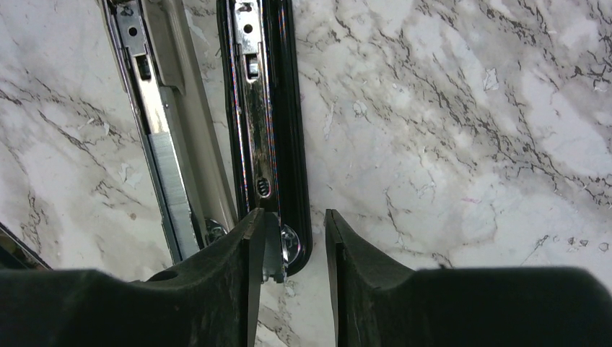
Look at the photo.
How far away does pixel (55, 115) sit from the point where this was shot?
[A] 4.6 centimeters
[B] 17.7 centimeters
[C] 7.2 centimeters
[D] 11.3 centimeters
B
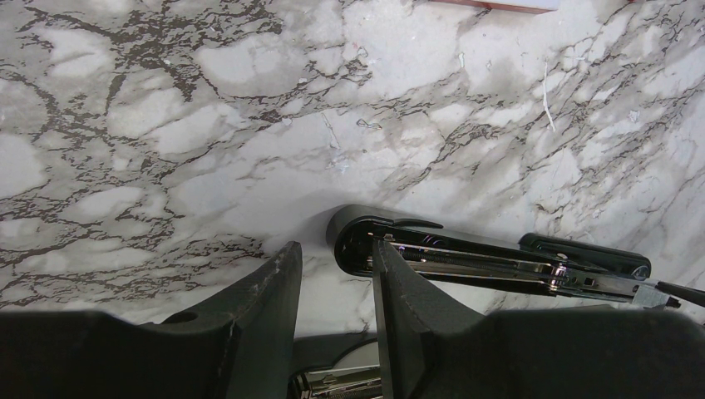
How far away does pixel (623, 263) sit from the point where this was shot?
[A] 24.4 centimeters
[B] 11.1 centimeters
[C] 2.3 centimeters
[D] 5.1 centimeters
A
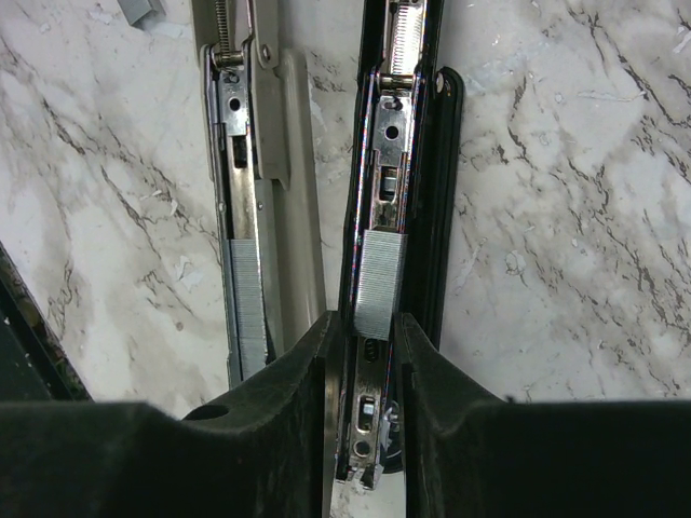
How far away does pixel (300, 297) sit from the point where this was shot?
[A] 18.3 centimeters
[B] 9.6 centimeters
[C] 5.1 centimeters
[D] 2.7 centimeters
A
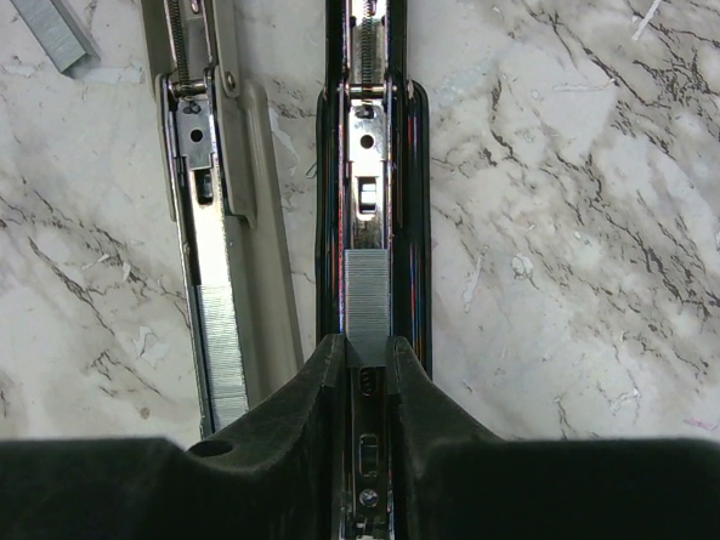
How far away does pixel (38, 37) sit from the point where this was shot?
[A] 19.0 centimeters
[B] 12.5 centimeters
A
